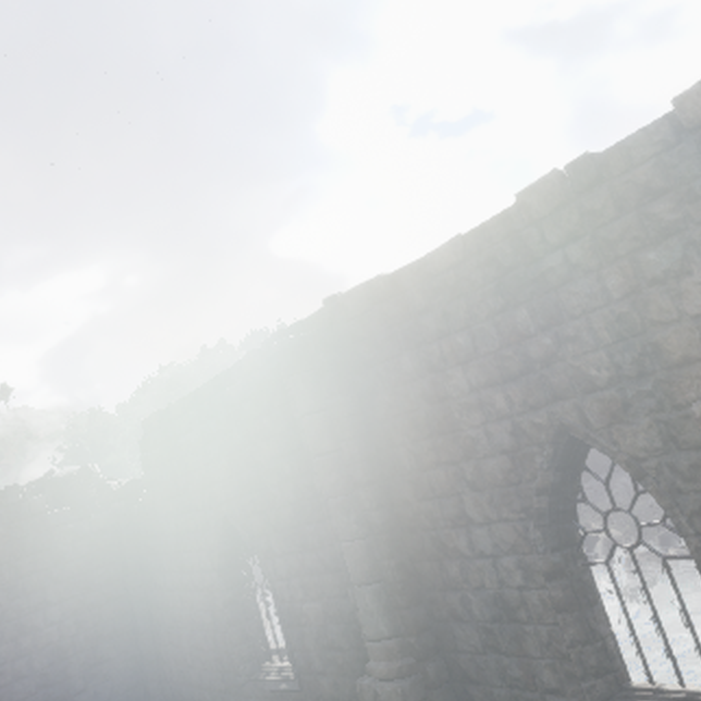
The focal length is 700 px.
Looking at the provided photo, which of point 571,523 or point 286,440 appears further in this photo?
point 286,440

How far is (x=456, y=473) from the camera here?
1017 cm

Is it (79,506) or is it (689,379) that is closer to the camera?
(689,379)

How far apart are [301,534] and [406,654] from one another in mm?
2912

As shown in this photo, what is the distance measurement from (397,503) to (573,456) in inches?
123

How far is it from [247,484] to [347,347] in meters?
4.30

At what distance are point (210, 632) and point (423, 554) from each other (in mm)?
7279

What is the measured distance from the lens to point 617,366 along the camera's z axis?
26.8ft

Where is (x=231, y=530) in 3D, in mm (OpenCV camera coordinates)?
(-2519, 3649, 14934)

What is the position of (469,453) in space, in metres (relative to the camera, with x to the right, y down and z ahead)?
(1.58, 1.35, 9.94)

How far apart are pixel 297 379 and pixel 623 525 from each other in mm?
30072

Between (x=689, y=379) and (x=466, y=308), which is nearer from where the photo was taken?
(x=689, y=379)

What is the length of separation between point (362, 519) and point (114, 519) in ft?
32.6

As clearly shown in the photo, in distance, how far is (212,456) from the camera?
48.8 feet

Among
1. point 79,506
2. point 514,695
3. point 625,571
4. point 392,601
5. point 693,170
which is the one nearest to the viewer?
point 693,170

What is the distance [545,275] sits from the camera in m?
8.60

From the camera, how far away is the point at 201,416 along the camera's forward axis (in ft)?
49.2

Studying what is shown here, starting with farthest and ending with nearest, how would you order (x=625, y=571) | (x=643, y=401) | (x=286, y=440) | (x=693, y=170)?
1. (x=625, y=571)
2. (x=286, y=440)
3. (x=643, y=401)
4. (x=693, y=170)

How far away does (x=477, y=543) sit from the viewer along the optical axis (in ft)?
33.1

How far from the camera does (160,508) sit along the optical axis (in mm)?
17171

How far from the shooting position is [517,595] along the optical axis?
973 cm

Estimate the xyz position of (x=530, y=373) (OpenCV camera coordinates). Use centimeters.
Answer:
(220, 23, 901)

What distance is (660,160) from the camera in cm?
738
